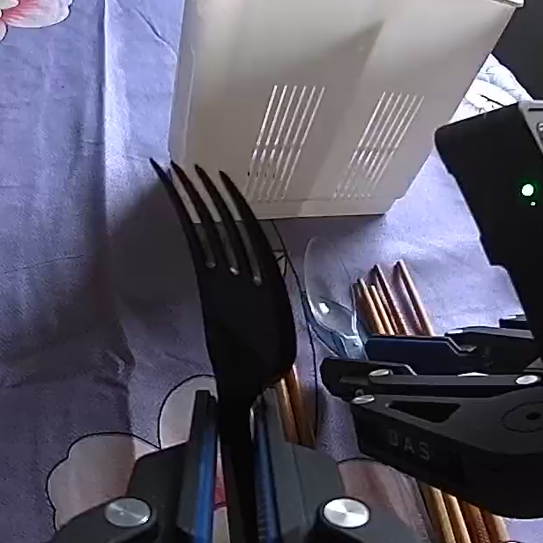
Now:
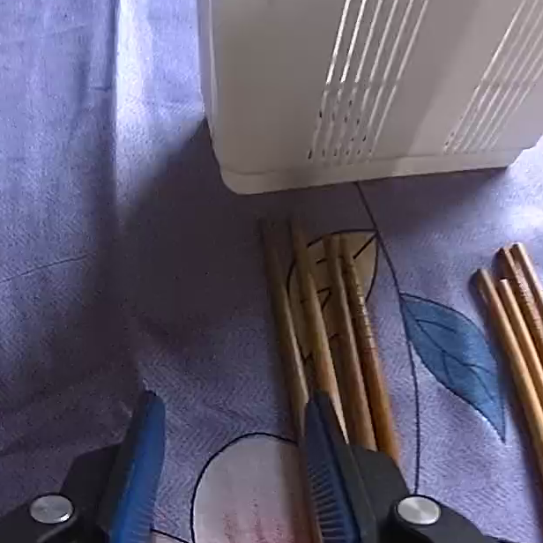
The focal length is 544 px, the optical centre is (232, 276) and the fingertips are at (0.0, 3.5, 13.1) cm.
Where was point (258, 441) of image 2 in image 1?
[204, 380]
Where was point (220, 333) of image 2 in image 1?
[178, 309]
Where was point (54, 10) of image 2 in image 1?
[53, 80]
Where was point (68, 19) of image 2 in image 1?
[64, 89]
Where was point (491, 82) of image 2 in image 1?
[364, 148]
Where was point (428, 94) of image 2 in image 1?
[322, 157]
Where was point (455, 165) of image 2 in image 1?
[344, 209]
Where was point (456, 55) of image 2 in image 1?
[339, 130]
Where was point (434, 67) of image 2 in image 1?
[325, 138]
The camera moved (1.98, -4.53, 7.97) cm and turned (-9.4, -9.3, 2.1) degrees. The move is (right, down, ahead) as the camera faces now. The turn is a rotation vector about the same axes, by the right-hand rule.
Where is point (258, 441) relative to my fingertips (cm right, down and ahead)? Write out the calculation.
In image 1: (204, 380)
Lens distortion: small
Without the rotation = (204, 380) rotated by (9.4, 9.3, -2.1) degrees = (295, 289)
Shift in y = 289 − 441 = -152 px
Pixels from centre = 289 − 276 = 13 px
Depth = (focal length × move down − pixels from centre × move ahead) / shift = (544 × (-4.53) − 13 × 7.97) / (-152) = (-2464.32 − 103.61) / (-152) = -2567.93 / (-152) = 16.9 cm
Right of the camera ≈ 0.8 cm
Down from the camera ≈ 5.3 cm
Offset = (right, down, depth) − fingertips = (0.8, 5.3, 16.9) − (0.0, 3.5, 13.1) = (0.8, 1.8, 3.8) cm
Between the fingers? no
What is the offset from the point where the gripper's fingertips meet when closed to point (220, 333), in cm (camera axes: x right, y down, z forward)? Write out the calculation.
In image 1: (178, 309)
Lens distortion: small
Without the rotation = (178, 309) rotated by (9.4, 9.3, -2.1) degrees = (266, 220)
Shift in y = 220 − 333 = -113 px
Pixels from centre = 220 − 276 = -56 px
Depth = (focal length × move down − pixels from centre × move ahead) / shift = (544 × (-4.53) − (-56) × 7.97) / (-113) = (-2464.32 − (-446.32)) / (-113) = -2018 / (-113) = 17.9 cm
Right of the camera = (x − centre x) × depth / focal length = (220 − 232) × 17.9 / 544 = -0.4 cm
Down from the camera = (y − centre y) × depth / focal length = (333 − 276) × 17.9 / 544 = 1.9 cm
Offset = (right, down, depth) − fingertips = (-0.4, 1.9, 17.9) − (0.0, 3.5, 13.1) = (-0.4, -1.6, 4.8) cm
Between the fingers? no
